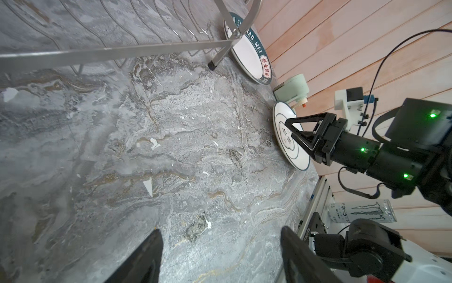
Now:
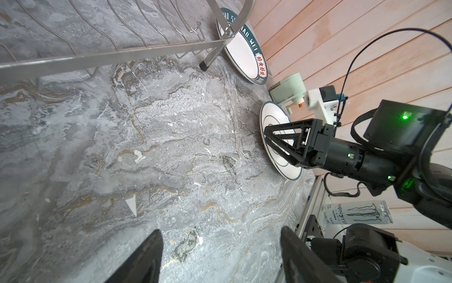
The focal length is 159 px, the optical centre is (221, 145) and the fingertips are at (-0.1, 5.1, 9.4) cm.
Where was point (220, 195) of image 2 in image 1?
[227, 185]
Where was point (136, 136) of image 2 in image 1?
[152, 126]
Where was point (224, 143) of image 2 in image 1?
[231, 138]
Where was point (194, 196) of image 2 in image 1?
[203, 184]
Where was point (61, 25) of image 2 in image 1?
[90, 26]
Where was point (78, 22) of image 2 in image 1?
[103, 23]
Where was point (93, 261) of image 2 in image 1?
[115, 232]
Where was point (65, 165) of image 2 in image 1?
[92, 146]
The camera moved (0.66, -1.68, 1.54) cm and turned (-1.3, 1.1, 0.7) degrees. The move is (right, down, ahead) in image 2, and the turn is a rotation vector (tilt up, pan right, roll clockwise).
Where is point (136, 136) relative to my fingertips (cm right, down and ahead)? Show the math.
Same point in image 1: (152, 126)
Lens distortion: small
Corrected for the turn = (152, 126) rotated by (1.3, -1.1, -0.7) degrees = (148, 123)
Parallax in y = 123 - 136 = -13 px
Pixels from centre = 123 - 145 = -22 px
Depth = (focal length · move down - pixels from centre · move ahead) / parallax = (159 · (-1.68) - (-22) · 1.54) / (-13) = (-267.12 - (-33.88)) / (-13) = -233.24 / (-13) = 17.9 cm
Right of the camera = (x - centre x) · depth / focal length = (136 - 221) · 17.9 / 159 = -9.6 cm
Down from the camera = (y - centre y) · depth / focal length = (136 - 145) · 17.9 / 159 = -1.0 cm
Offset = (right, down, depth) - fingertips = (-9.6, -1.0, 17.9) - (-0.1, 5.1, 9.4) = (-9.5, -6.1, 8.5) cm
Between the fingers? no
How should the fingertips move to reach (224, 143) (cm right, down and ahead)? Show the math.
Same point in image 1: (231, 138)
Lens distortion: small
Corrected for the turn = (231, 138) rotated by (1.3, -1.1, -0.7) degrees = (228, 134)
Parallax in y = 134 - 143 = -9 px, too small to triangulate
Estimated depth ≈ 28.6 cm
Right of the camera = (x - centre x) · depth / focal length = (224 - 221) · 28.6 / 159 = 0.5 cm
Down from the camera = (y - centre y) · depth / focal length = (143 - 145) · 28.6 / 159 = -0.4 cm
Offset = (right, down, depth) - fingertips = (0.5, -0.4, 28.6) - (-0.1, 5.1, 9.4) = (0.6, -5.5, 19.2) cm
Between the fingers? no
